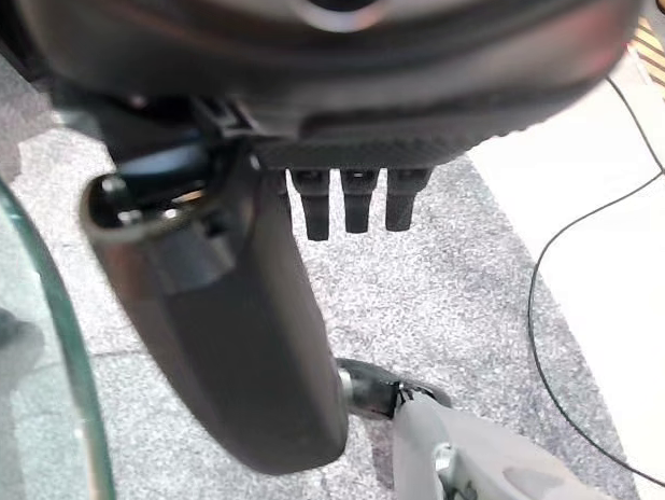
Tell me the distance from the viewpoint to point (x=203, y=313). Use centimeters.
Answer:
Point (x=203, y=313) sits about 5.7 centimeters away.
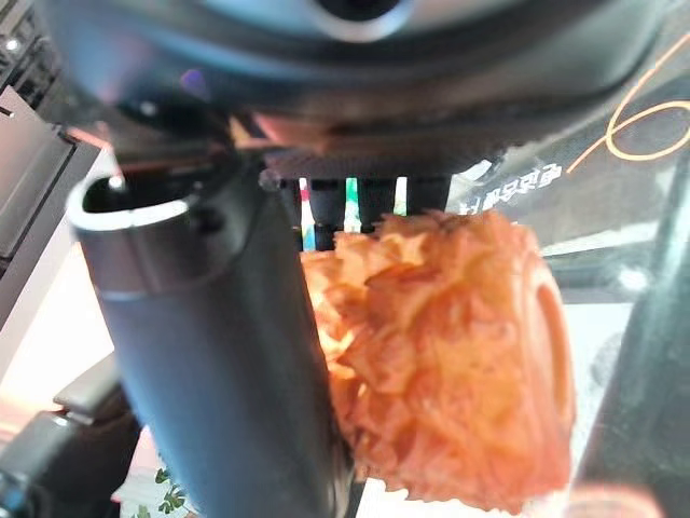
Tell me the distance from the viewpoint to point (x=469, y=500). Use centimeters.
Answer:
Point (x=469, y=500) sits about 8.3 centimeters away.
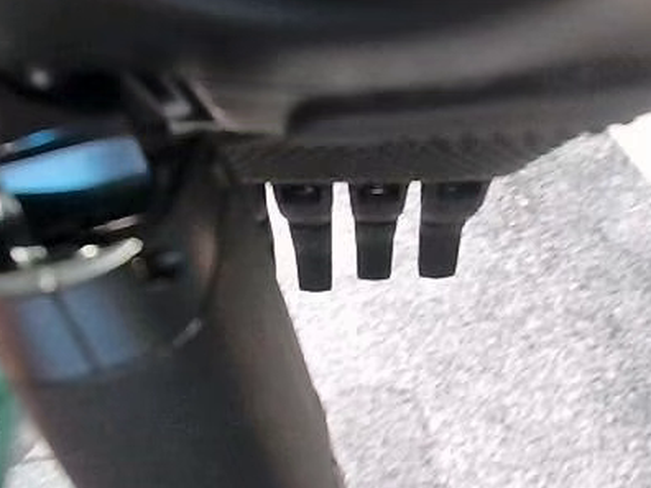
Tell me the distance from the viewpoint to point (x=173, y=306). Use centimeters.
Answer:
Point (x=173, y=306) sits about 5.3 centimeters away.
